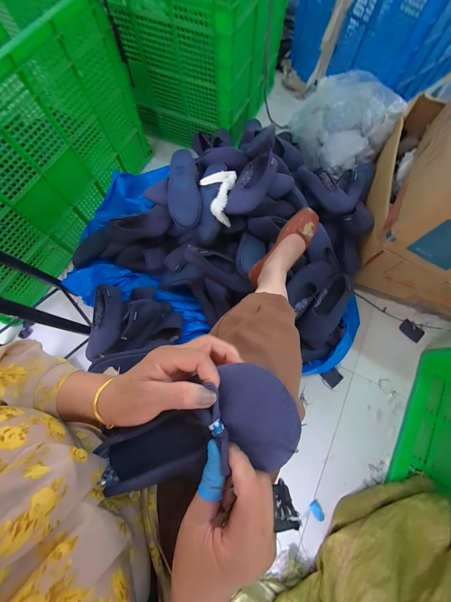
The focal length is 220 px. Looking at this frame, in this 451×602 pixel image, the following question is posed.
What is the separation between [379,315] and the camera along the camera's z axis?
0.902m

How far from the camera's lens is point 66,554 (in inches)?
6.12

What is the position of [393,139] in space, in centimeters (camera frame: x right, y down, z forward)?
(65.5, -62.9, 87.0)

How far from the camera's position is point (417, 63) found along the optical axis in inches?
40.12

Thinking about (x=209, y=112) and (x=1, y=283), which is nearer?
(x=1, y=283)

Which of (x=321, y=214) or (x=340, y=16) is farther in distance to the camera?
(x=340, y=16)

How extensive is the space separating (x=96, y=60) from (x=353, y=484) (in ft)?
5.323

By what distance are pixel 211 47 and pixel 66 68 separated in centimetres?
46.0

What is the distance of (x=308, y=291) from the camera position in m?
0.744

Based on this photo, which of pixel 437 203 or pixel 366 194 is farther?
pixel 366 194

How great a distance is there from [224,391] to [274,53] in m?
1.599

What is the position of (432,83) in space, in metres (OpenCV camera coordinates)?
(1.197, -1.256, 1.290)

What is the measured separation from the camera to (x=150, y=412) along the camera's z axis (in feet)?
0.662

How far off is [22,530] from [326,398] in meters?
0.842

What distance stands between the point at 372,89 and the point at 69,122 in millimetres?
1224

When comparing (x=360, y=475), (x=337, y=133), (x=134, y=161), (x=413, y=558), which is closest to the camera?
(x=413, y=558)

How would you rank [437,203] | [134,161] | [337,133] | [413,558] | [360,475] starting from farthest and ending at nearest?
[134,161]
[337,133]
[360,475]
[413,558]
[437,203]

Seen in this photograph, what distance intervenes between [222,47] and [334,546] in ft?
5.083

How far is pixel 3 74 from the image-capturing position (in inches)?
21.06

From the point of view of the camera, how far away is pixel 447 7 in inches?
33.99

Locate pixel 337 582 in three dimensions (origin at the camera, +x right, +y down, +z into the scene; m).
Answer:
(0.305, 0.770, 0.612)

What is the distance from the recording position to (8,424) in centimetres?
19.1

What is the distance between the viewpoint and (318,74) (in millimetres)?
1175
